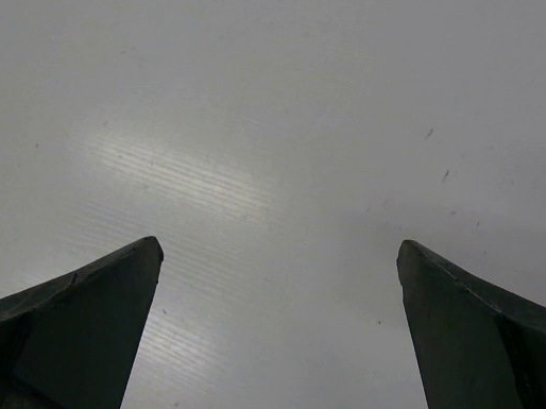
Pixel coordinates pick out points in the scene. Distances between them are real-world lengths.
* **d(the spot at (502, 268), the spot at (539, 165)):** 85 millimetres
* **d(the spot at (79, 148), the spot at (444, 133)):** 305 millimetres
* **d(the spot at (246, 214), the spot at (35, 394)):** 253 millimetres
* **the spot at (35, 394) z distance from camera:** 84 millimetres
